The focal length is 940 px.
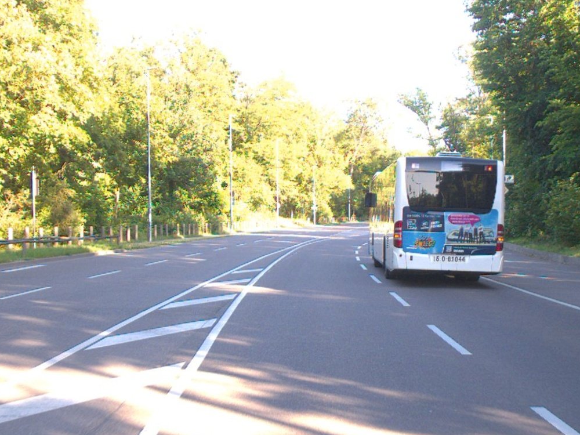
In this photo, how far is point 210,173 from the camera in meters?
78.6

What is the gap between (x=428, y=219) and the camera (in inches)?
812

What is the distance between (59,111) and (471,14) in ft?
80.6

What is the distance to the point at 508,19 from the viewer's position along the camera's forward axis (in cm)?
5019

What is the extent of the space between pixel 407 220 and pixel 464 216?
1.26m

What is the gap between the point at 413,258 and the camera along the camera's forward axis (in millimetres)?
20606

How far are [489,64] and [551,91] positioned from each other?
3662 millimetres

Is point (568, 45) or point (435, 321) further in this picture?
point (568, 45)

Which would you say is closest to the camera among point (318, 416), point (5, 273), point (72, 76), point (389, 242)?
point (318, 416)

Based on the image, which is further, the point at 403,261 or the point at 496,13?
the point at 496,13

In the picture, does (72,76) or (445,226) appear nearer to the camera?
(445,226)

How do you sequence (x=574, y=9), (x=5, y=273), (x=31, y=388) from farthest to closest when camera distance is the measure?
(x=574, y=9) > (x=5, y=273) > (x=31, y=388)

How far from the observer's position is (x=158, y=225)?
64.4 metres

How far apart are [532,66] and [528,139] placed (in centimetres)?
346

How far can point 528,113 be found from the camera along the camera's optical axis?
46245mm

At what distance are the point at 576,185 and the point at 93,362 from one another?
3206 centimetres

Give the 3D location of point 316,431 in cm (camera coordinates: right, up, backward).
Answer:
(20, -151, -693)

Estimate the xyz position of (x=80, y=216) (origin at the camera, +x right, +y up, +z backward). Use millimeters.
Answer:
(-10404, 31, -46759)

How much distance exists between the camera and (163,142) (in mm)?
59133

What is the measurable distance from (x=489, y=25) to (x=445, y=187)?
100.0 ft

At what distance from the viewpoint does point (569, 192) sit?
3881 cm

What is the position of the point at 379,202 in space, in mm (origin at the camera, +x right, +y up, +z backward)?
(2742, 429, -28681)

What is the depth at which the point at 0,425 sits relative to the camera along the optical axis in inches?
280
